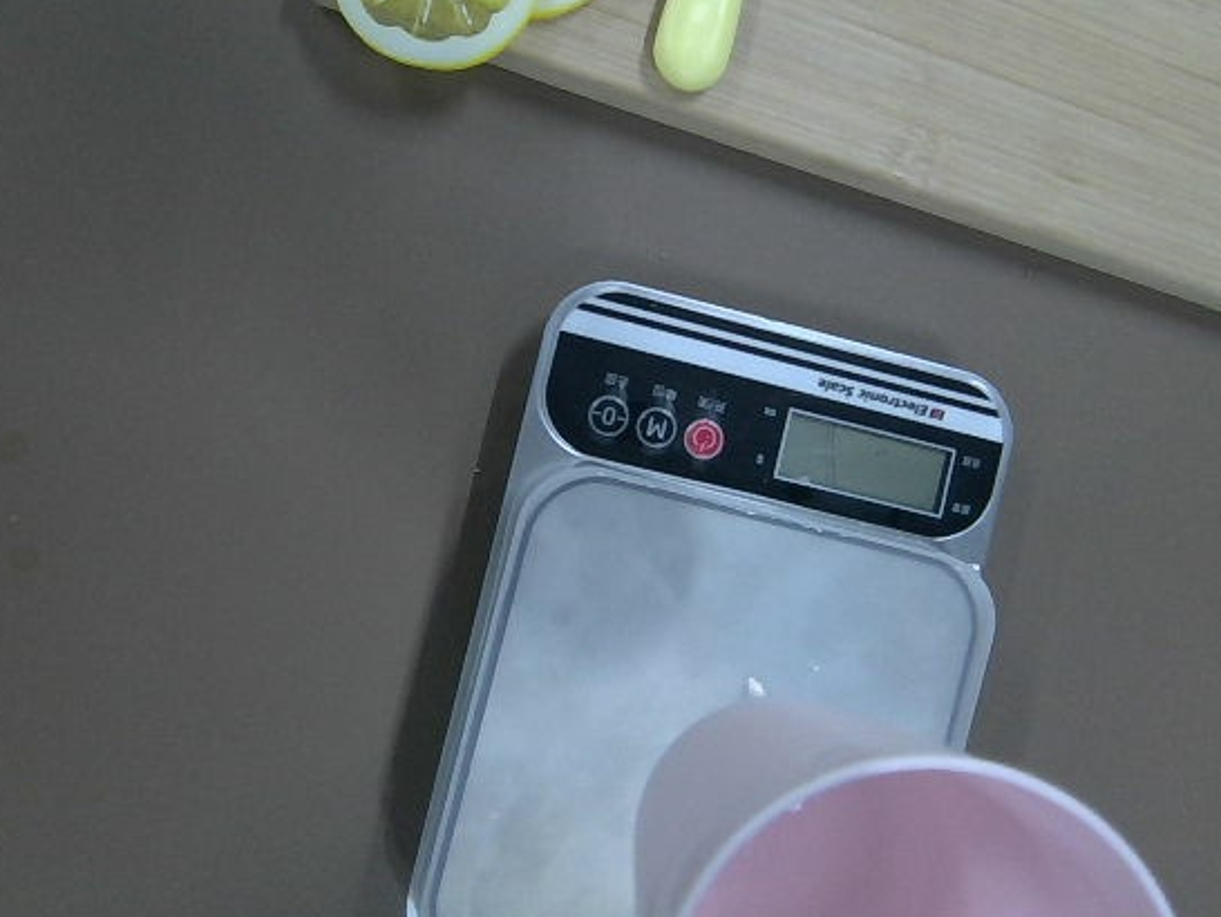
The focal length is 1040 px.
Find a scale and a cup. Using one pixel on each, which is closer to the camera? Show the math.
Scale: pixel (600, 669), depth ≈ 28.6 cm
Cup: pixel (911, 873), depth ≈ 22.1 cm
Compare the depths: 22.1 < 28.6
Answer: cup
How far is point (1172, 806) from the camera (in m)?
0.35
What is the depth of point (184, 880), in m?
0.31
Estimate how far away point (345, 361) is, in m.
0.31
